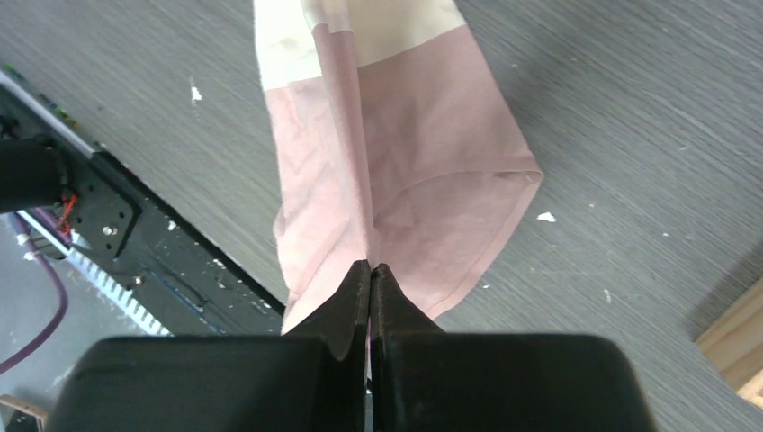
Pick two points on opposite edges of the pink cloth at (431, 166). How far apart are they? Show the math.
Physical size ≈ 18.2 cm
Endpoints: (280, 179), (534, 158)
Apparent size = √((534 − 280)² + (179 − 158)²) = 255 px
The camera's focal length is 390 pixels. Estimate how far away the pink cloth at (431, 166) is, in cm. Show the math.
Distance = focal length × physical size / apparent size = 390 × 18.2 / 255 = 27.8 cm
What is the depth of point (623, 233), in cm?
24.0
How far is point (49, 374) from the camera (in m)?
0.456
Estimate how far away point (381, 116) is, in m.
0.267
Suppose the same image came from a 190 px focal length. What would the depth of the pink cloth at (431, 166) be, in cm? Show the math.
Distance = focal length × physical size / apparent size = 190 × 18.2 / 255 = 13.6 cm
